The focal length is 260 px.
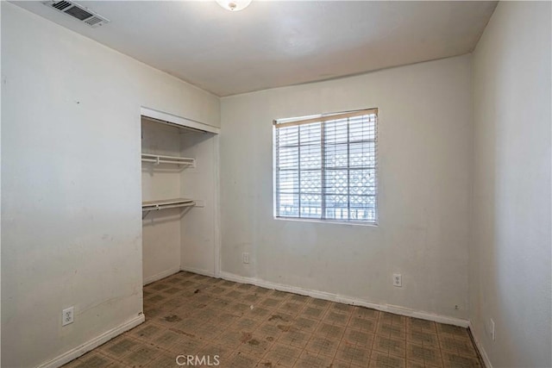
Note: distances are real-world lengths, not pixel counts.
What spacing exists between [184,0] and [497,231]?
247 centimetres

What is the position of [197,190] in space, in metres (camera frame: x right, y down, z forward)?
(-1.11, 0.09, 3.63)

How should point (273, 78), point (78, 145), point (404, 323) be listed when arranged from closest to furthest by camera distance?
point (78, 145) → point (404, 323) → point (273, 78)

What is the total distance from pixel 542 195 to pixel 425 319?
179 cm

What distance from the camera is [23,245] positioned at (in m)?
1.67

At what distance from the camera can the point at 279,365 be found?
1824mm

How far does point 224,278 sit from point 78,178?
7.08ft

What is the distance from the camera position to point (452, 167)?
2.30 m

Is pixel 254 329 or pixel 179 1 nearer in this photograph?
pixel 179 1

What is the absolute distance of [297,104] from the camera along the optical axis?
118 inches

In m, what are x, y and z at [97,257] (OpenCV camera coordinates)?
(-1.46, 0.60, 2.08)

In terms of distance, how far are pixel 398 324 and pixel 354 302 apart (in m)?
0.48

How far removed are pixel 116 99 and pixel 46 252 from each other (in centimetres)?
131

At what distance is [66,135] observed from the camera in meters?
1.89

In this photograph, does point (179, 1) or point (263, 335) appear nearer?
point (179, 1)

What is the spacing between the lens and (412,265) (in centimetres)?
246

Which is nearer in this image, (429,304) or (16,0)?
(16,0)

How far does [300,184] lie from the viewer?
10.0ft

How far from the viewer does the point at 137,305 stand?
2.39 m

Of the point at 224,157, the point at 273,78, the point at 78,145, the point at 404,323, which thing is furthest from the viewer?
the point at 224,157

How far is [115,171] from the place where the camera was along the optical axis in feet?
7.24

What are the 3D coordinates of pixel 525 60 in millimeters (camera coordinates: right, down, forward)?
(1231, -608, 1258)

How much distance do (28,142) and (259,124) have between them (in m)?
2.16
